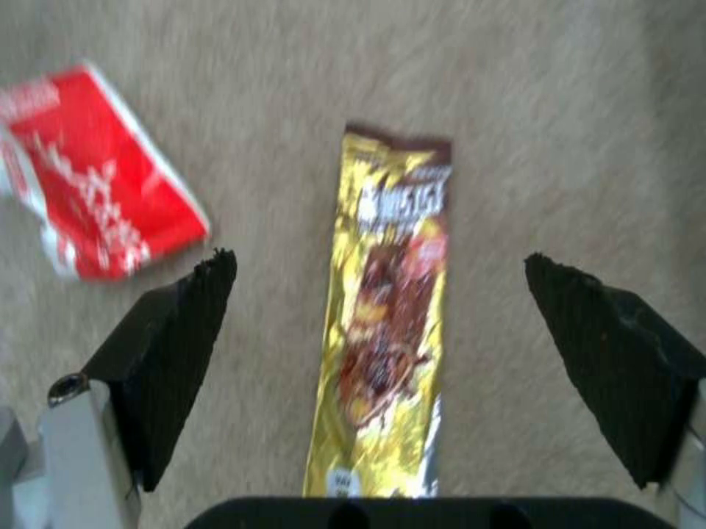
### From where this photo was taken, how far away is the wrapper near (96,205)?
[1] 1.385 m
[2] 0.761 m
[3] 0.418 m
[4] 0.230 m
[4] 0.230 m

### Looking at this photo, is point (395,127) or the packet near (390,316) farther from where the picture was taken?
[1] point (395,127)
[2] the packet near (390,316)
[1] point (395,127)

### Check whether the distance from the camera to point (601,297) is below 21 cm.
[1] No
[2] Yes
[2] Yes

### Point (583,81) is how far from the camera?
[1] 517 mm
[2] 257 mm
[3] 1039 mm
[2] 257 mm

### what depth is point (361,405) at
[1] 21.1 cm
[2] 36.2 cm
[1] 21.1 cm

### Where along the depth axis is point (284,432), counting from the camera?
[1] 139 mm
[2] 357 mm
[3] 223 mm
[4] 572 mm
[3] 223 mm

